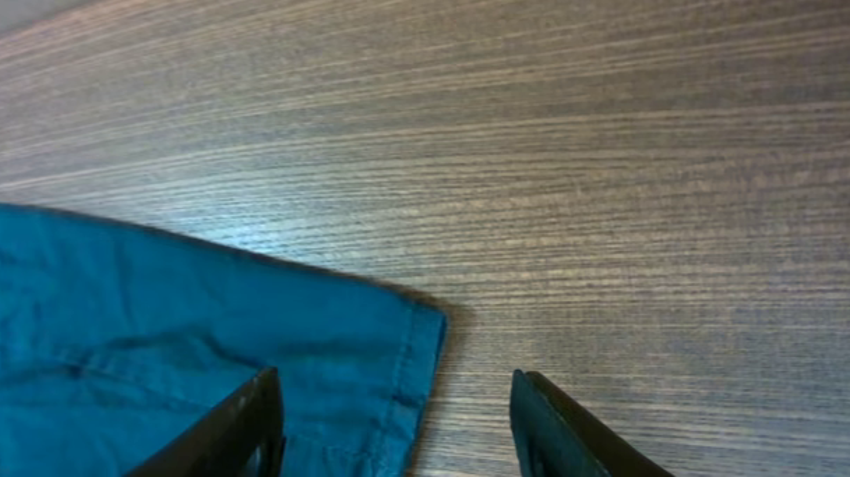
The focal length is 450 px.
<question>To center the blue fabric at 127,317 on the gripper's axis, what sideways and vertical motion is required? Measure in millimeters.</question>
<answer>To center the blue fabric at 127,317 on the tool axis, the gripper moves 132 mm left and 56 mm down.</answer>
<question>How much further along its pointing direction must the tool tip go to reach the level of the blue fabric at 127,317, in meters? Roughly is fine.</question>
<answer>Along where the gripper points, the separation between its tips and the blue fabric at 127,317 is 0.10 m.</answer>
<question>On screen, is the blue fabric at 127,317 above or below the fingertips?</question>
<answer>The blue fabric at 127,317 appears above the fingertips in the image.</answer>
